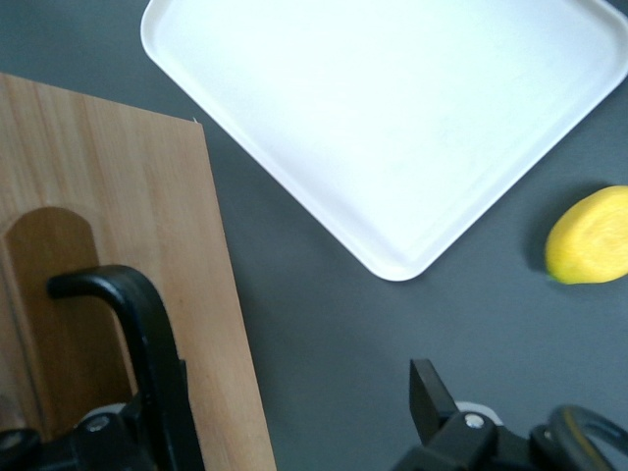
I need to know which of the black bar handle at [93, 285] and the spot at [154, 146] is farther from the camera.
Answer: the spot at [154, 146]
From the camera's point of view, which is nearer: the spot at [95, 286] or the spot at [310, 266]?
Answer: the spot at [95, 286]
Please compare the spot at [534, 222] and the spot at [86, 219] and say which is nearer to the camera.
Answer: the spot at [86, 219]
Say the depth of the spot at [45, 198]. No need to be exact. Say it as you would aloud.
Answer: one hundred thirty-three millimetres
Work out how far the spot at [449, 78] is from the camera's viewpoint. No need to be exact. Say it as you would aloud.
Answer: three hundred sixteen millimetres
